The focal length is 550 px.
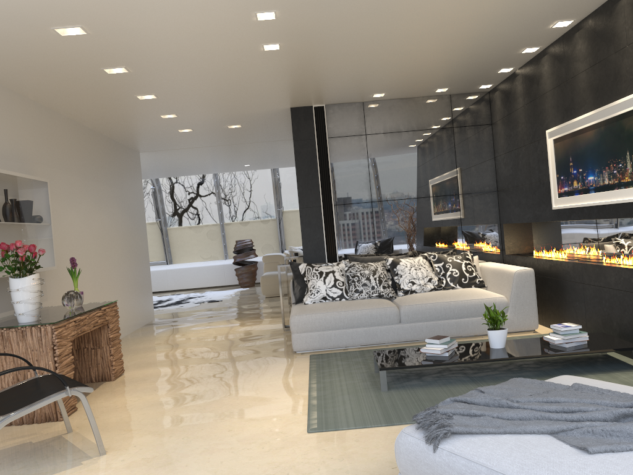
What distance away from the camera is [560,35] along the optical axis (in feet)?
16.9

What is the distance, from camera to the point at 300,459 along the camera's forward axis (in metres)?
3.07

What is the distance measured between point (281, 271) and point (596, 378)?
4.11 metres

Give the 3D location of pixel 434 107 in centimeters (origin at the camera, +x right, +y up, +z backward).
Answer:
(154, 169, -715)

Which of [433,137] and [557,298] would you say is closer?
[557,298]

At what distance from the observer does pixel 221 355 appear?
6051 millimetres

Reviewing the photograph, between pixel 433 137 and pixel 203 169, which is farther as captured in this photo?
pixel 203 169

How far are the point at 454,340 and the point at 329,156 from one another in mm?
3386

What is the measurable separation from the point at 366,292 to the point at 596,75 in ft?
10.2

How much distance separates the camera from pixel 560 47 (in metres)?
5.19

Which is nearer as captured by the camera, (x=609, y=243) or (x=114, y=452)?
(x=114, y=452)

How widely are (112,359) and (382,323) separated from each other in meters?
2.72

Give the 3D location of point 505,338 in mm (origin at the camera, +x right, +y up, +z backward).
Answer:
(1538, -823, -4464)

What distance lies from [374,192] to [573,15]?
3149mm

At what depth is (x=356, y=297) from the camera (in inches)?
244

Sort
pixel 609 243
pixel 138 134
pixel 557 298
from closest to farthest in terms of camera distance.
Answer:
pixel 609 243
pixel 557 298
pixel 138 134

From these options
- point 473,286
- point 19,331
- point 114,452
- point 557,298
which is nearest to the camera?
point 114,452

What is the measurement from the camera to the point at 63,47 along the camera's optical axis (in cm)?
437

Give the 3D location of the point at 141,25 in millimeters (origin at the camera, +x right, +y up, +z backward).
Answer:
(-1301, 1571, -4068)

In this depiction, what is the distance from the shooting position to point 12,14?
12.1 ft

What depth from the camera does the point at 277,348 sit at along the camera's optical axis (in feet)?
20.2

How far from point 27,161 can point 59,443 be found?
3.07 metres

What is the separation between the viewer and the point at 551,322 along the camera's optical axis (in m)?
5.90
